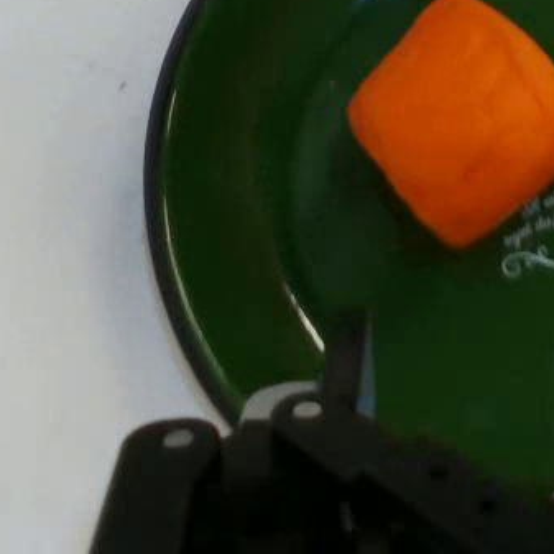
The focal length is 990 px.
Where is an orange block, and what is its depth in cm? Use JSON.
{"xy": [467, 117], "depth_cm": 25.1}
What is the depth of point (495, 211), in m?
0.257
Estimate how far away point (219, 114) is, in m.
0.299
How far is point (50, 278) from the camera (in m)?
0.305
